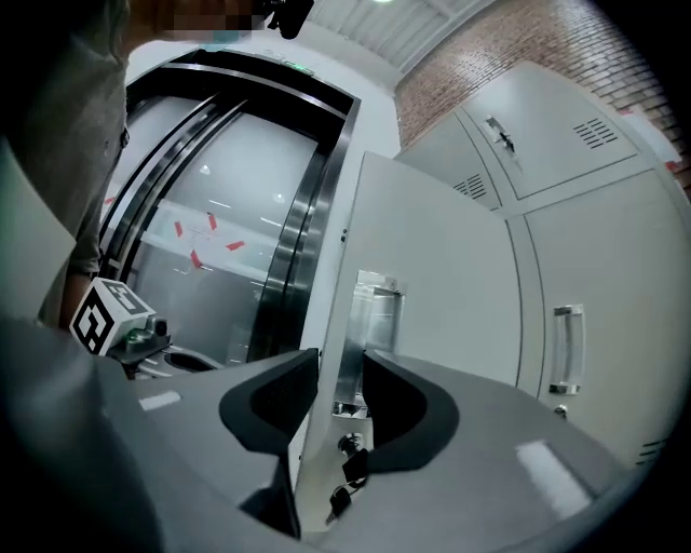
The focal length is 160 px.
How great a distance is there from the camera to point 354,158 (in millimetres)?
933

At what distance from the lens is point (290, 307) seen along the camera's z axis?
0.589m

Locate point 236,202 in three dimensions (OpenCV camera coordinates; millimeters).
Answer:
(-589, -374, 764)

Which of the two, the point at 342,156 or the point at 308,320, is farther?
the point at 342,156

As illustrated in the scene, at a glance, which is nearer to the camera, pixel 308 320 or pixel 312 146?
pixel 308 320

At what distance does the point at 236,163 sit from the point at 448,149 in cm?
110.2

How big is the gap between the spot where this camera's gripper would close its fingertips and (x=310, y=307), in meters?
0.545

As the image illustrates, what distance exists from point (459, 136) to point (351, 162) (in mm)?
720

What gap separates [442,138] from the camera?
375 mm

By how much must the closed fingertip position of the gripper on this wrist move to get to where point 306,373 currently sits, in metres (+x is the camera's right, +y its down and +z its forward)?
(-0.015, 0.006, -0.024)

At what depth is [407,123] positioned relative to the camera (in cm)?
144.2

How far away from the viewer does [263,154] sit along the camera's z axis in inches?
34.76

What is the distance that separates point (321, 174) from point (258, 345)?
1.098 m

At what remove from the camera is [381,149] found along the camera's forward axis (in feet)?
3.742

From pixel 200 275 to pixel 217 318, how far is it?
218 millimetres

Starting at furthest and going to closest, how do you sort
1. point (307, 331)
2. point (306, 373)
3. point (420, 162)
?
point (307, 331) → point (420, 162) → point (306, 373)

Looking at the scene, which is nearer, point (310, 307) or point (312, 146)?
point (310, 307)

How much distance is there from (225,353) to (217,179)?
93.6 centimetres

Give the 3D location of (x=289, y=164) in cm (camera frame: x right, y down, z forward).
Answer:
(-36.6, -71.6, 95.9)

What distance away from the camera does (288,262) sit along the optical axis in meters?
0.820

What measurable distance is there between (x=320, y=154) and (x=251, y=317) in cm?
117.4

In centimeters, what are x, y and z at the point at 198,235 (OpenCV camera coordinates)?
(-73.1, -17.2, 64.4)

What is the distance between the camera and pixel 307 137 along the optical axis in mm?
1072

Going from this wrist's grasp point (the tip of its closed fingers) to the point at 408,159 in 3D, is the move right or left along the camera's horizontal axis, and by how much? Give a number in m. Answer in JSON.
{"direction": "right", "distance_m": 0.246}

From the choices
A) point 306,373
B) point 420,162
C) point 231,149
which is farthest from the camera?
point 231,149

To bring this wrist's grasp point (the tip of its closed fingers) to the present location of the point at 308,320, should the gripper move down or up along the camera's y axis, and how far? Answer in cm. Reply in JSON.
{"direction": "down", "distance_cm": 14.3}

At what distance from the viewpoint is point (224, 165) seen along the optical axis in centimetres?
75.0
